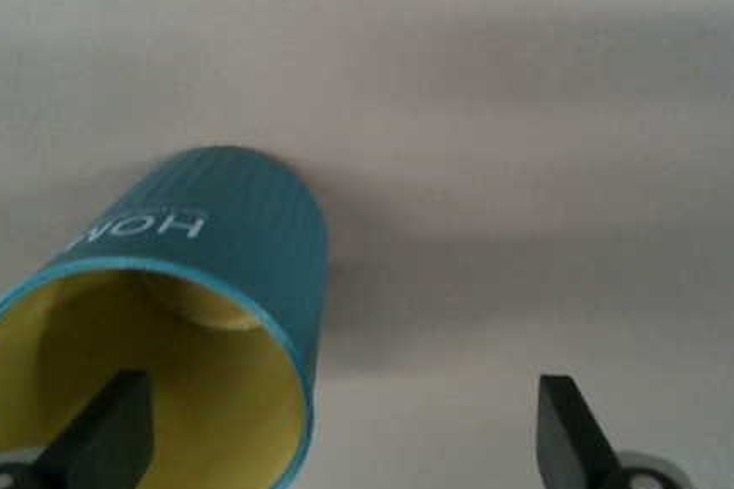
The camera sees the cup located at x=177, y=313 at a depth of 25.4 cm.
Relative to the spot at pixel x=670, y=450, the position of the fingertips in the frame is higher.
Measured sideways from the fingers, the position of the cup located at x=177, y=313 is 7.2 cm to the left.
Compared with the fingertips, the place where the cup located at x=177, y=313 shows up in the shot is higher.
